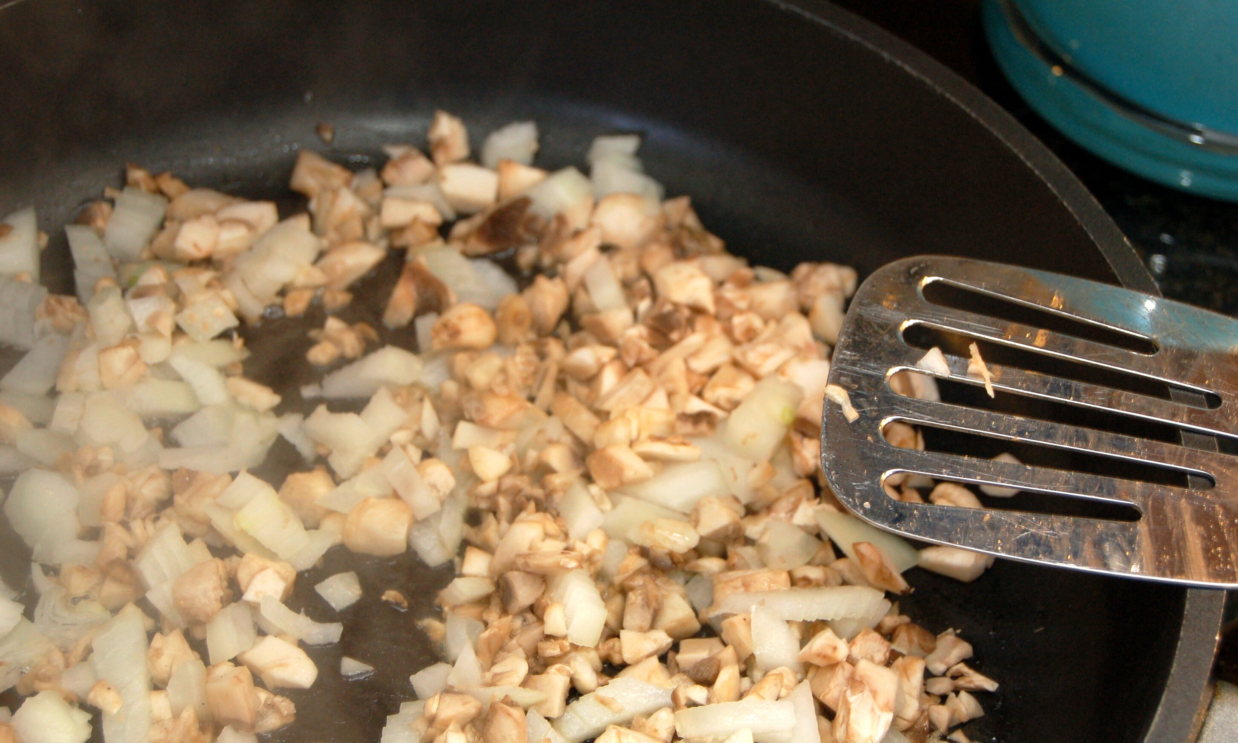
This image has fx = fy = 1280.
- estimated depth of point (683,357) (millimeters): 337
- nearest pick (the white onion piece located at (807,602), point (1229,157)): white onion piece located at (807,602)
- point (374,406) z distance from camera (millimeters): 327
- point (39,489) z-depth (millimeters): 302
- distance from point (374,406) to the white onion piece located at (807,602) (millimeters): 120
